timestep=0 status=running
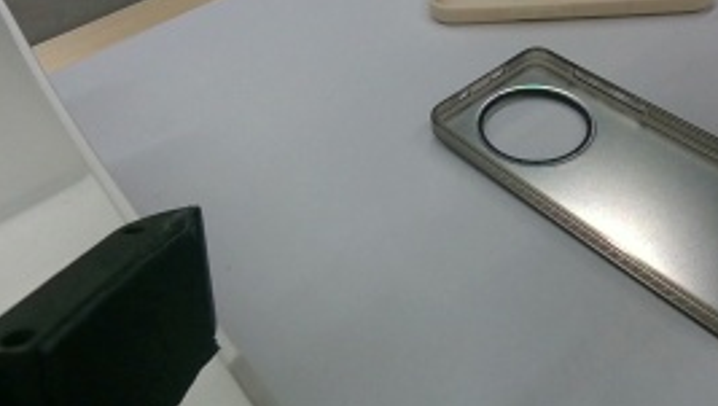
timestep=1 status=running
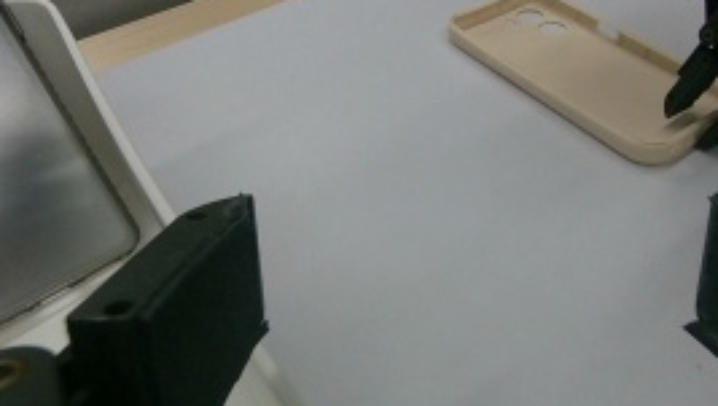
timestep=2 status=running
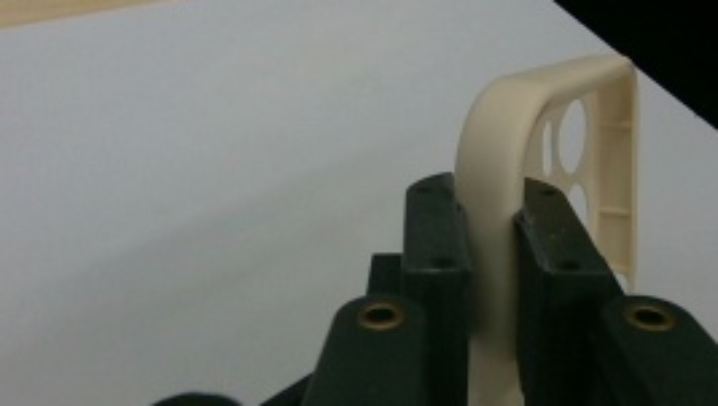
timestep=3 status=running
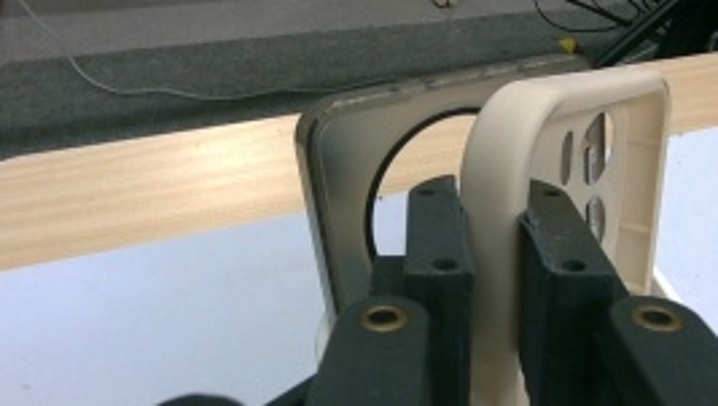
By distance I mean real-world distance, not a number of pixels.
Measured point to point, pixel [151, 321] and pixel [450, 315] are 8.3 inches apart.
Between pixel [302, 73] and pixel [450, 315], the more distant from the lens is pixel [302, 73].
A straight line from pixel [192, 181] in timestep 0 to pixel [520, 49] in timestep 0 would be 7.5 inches long.
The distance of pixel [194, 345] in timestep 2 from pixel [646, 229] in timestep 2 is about 10.0 inches.
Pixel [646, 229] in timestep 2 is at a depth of 13.0 inches.
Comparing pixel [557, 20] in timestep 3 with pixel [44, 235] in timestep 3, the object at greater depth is pixel [557, 20] in timestep 3.
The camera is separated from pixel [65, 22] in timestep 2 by 13.4 inches.
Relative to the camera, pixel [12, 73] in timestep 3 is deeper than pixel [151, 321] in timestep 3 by 47.2 inches.
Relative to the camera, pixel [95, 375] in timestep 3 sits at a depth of 9.6 inches.
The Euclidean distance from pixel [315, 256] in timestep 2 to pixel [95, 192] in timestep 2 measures 4.0 inches.
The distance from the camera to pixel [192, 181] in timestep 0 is 11.6 inches.
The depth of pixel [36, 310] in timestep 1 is 10.1 inches.
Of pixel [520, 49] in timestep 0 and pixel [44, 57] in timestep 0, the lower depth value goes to pixel [520, 49] in timestep 0.
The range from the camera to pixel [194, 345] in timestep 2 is 9.5 inches.
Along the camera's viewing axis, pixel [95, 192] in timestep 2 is 10.8 inches out.
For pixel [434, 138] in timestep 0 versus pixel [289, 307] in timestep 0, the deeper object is pixel [434, 138] in timestep 0.
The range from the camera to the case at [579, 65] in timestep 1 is 13.2 inches.
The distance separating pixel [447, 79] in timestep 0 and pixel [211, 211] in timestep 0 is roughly 5.5 inches.
